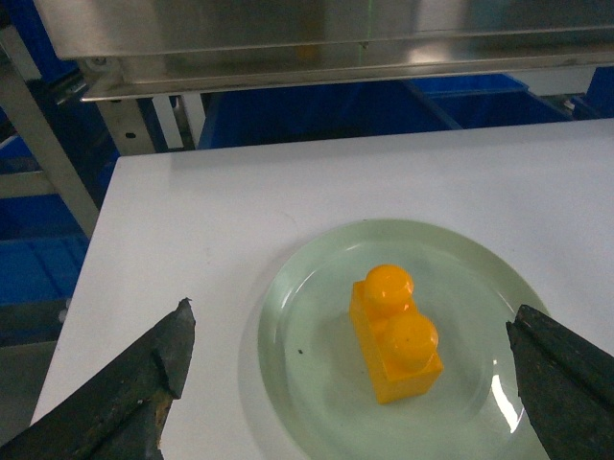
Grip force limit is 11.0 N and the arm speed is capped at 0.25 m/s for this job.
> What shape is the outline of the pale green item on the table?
Round
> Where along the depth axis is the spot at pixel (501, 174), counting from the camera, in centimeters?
37.1 cm
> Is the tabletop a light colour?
Yes, the tabletop is white.
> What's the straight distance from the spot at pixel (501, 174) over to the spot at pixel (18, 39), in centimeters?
50.0 cm
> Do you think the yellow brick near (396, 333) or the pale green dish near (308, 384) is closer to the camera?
The yellow brick
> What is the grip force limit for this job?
11.0 N
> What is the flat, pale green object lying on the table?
It is a plate.
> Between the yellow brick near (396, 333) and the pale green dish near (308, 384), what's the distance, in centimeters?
7.1 cm
